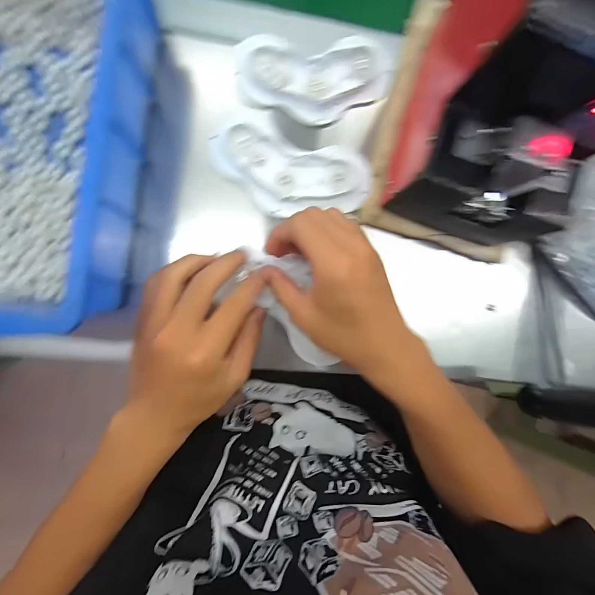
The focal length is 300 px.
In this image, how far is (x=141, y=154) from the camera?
0.834ft

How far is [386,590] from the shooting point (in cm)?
19.2

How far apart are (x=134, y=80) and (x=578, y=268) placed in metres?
0.444

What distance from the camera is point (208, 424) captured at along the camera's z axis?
311mm

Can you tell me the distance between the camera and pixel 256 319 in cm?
26.0

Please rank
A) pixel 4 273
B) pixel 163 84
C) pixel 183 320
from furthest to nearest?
pixel 163 84
pixel 4 273
pixel 183 320

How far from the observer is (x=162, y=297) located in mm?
219

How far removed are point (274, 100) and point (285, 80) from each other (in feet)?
0.077

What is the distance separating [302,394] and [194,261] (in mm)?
185

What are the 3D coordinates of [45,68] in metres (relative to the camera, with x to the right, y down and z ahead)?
(-0.206, -0.187, 0.242)

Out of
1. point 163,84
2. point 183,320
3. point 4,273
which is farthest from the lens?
point 163,84

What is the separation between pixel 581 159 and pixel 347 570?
1.141ft

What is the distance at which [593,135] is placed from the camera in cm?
20.2

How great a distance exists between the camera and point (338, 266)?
0.198m

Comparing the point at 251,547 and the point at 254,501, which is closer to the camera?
the point at 251,547

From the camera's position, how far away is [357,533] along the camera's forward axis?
0.237m

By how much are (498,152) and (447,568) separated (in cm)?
28.8

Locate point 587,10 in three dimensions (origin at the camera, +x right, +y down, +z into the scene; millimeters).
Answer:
(168, -166, 172)

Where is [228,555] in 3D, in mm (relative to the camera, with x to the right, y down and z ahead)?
(-51, 191, 220)

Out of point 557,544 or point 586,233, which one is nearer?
point 557,544

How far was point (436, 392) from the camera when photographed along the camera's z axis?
0.772 feet

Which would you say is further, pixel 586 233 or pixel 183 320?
pixel 586 233

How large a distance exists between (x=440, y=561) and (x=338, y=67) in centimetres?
41.3
